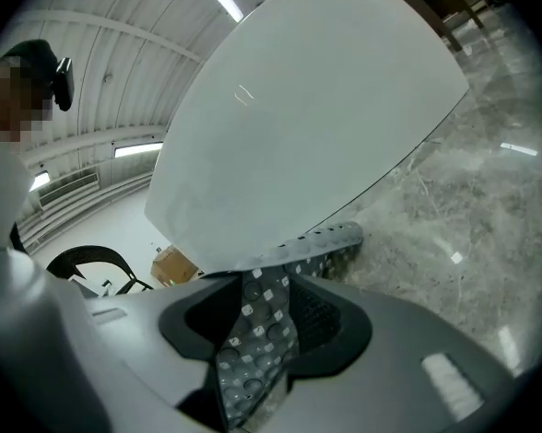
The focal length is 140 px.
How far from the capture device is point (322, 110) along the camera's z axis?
0.859ft

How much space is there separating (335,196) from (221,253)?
491 millimetres

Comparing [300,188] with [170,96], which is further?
[170,96]

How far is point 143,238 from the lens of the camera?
2.35 metres

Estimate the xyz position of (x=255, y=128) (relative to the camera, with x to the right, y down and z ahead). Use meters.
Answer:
(-0.038, -0.222, 0.311)

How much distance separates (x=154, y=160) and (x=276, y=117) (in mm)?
4168

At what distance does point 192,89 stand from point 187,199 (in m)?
0.37

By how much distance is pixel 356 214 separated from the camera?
306 mm

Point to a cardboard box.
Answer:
(173,268)

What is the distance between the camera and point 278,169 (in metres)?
0.35

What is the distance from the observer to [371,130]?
10.07 inches

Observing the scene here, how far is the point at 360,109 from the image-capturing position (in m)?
0.24

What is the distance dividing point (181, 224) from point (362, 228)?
648mm

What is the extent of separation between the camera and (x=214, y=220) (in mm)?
489

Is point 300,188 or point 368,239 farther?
point 300,188

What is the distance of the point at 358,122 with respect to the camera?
25.5 centimetres

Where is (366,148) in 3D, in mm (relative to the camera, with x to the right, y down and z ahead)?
(235, -161, 280)

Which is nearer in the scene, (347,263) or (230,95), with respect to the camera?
(347,263)
